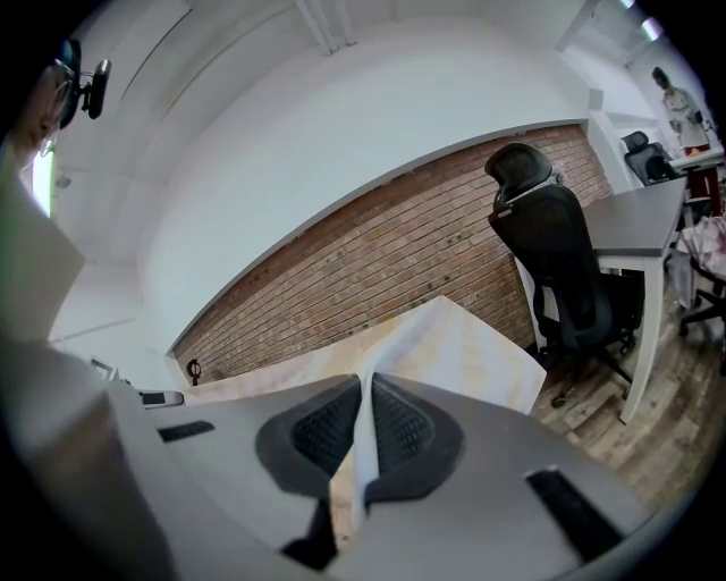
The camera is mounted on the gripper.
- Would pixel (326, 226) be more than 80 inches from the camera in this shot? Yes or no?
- No
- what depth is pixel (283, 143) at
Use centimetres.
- 84.4 centimetres
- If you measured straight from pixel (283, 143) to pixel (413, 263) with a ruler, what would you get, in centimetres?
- 114.0 centimetres
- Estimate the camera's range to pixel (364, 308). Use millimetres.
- 1039 millimetres
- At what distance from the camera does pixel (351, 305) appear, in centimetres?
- 105.2 centimetres
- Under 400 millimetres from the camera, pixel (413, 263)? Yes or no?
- No
